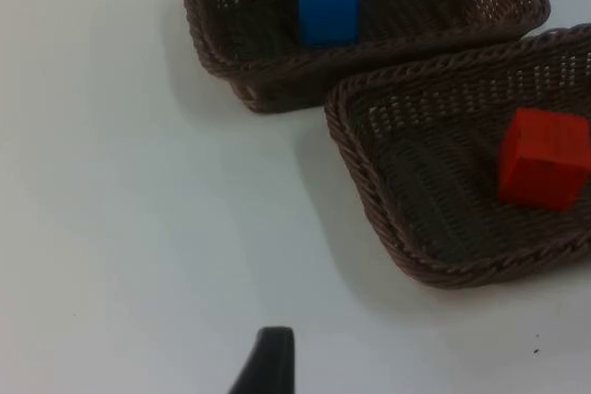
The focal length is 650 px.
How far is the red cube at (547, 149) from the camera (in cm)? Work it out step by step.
Real span ≈ 6.7 cm
Endpoints: (539, 206), (553, 112)
Apparent span = √((553 − 539)² + (206 − 112)²) = 95 px
Distance from the camera = focal length × real span / apparent span = 650 × 6.7 / 95 = 45.8 cm
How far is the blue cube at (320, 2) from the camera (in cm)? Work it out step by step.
Real span ≈ 5.0 cm
Endpoints: (298, 4), (357, 1)
Apparent span = √((357 − 298)² + (4 − 1)²) = 59 px
Distance from the camera = focal length × real span / apparent span = 650 × 5.0 / 59 = 55.1 cm
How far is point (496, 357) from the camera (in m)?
0.416
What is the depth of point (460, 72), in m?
0.510
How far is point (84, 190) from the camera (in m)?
0.517
